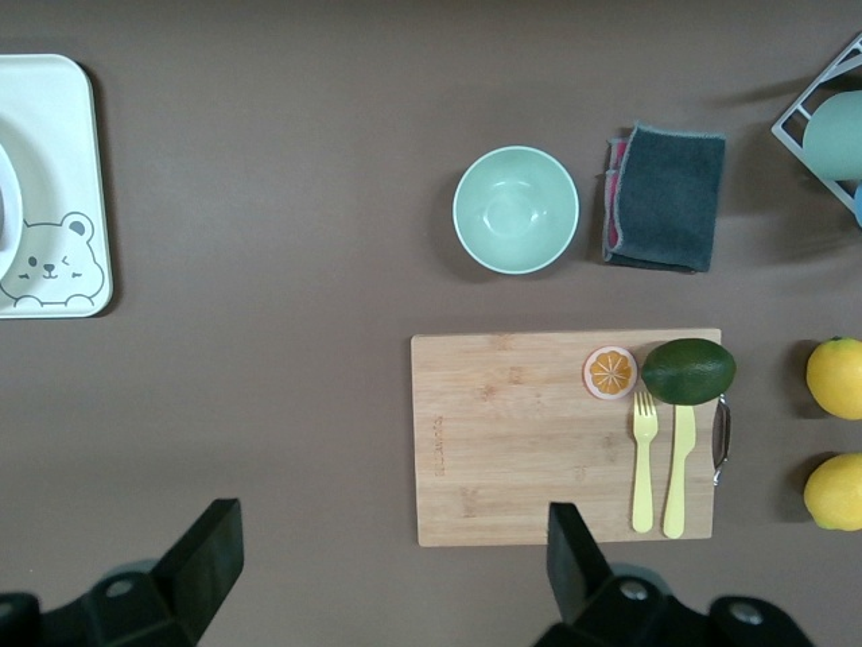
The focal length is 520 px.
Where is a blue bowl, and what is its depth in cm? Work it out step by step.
Location: (516, 196)
Edges: (459, 238), (572, 182)
Apparent span = sqrt((572 - 459)**2 + (238 - 182)**2) = 126 px
True span ~ 12.0 cm
Depth = focal length * true span / apparent span = 520 * 12.0 / 126 = 49.5 cm
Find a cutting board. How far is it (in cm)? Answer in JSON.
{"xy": [513, 437], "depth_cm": 56.6}
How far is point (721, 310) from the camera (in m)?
0.560
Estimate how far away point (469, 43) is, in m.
0.531
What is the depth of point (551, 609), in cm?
60.2
